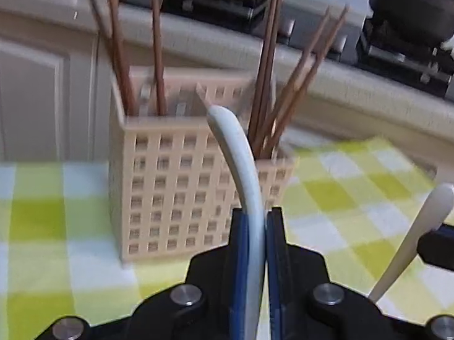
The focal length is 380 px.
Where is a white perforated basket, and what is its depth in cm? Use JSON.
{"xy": [171, 190], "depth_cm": 27.4}
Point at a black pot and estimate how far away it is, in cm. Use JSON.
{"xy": [422, 12], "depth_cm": 71.6}
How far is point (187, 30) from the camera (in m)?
0.61
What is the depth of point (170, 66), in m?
0.65
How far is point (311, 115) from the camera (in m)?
0.65
